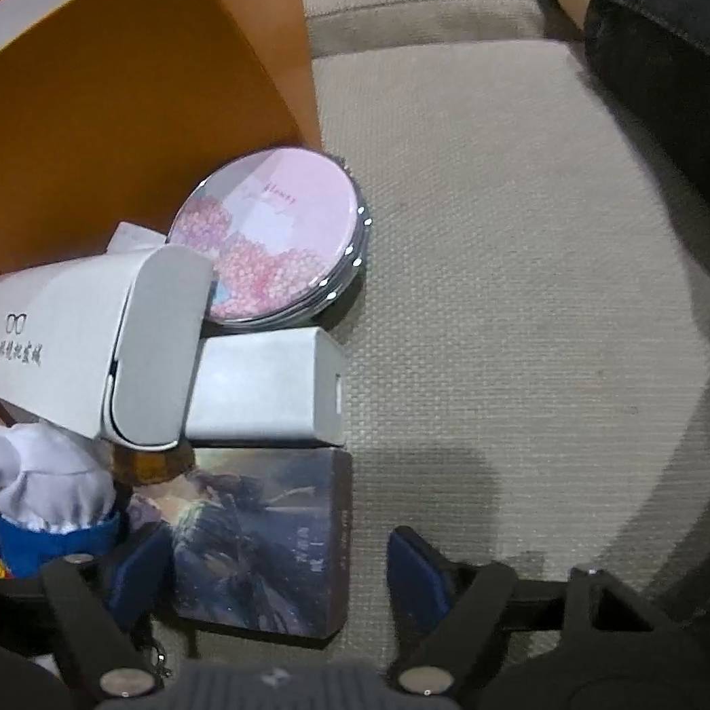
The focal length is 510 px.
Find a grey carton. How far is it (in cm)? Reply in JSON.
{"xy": [267, 392], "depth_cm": 13.9}
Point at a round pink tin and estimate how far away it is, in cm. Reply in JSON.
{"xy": [274, 236], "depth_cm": 14.6}
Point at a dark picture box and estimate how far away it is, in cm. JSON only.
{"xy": [264, 542], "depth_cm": 14.1}
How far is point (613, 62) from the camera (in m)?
0.136
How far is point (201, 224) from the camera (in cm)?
15.8
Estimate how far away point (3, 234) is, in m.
0.196
